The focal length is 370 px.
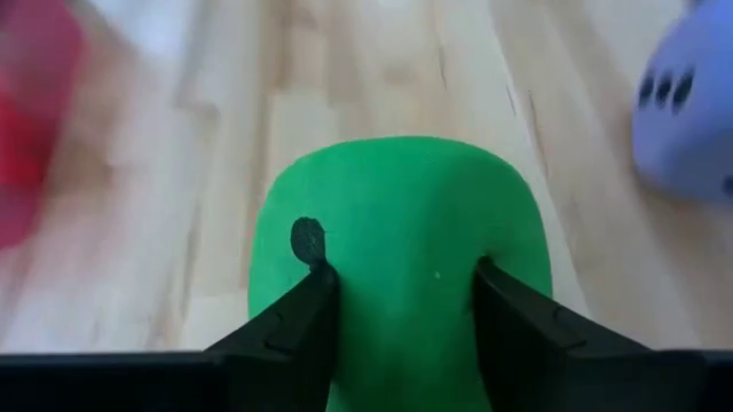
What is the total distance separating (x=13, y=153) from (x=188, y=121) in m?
0.116

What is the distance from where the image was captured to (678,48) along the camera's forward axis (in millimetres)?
184

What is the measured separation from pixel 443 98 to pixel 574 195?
104 mm

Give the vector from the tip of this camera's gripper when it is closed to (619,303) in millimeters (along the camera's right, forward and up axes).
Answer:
(112, 71, -27)

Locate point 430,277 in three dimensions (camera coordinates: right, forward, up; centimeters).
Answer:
(1.4, 8.5, -1.5)

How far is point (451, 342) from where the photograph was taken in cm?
8.5

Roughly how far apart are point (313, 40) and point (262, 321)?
28.3 centimetres

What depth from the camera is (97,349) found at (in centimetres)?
21.5

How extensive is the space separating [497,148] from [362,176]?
161 mm

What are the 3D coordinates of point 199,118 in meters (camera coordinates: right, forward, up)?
(-0.131, 0.284, 0.071)

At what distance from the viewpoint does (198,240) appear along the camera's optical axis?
0.775 feet

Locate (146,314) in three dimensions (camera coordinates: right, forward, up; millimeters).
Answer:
(-134, 220, -62)

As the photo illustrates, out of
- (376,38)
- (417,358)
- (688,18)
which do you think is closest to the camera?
(417,358)

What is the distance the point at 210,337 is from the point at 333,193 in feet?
0.514

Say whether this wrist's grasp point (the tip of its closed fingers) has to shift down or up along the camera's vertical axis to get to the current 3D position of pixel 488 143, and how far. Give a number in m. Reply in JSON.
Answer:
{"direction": "up", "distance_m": 0.061}

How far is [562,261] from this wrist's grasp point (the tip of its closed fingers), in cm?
12.4

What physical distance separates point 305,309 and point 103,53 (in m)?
0.394

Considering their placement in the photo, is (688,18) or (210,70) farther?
(210,70)

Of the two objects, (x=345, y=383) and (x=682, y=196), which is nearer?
(x=345, y=383)

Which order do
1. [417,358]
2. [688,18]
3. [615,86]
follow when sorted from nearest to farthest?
[417,358]
[688,18]
[615,86]

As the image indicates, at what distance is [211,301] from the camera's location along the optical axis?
21.7 cm

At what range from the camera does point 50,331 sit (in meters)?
0.225

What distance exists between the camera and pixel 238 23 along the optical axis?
1.077 feet

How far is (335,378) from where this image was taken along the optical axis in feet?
0.284

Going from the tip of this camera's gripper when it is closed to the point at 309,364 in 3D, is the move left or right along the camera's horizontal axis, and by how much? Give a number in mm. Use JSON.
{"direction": "left", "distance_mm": 21}

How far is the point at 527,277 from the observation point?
0.106m
